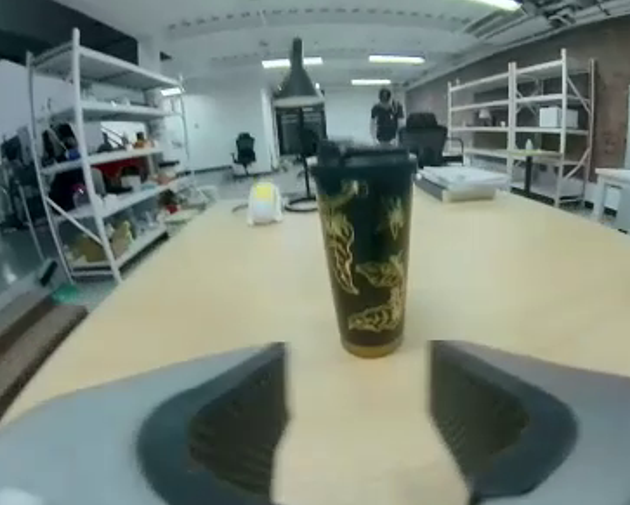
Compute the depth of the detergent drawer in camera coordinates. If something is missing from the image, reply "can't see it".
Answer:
can't see it
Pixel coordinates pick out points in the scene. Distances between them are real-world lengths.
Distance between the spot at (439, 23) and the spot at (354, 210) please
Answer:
approximately 188.4 in
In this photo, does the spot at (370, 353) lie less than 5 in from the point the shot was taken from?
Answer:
no
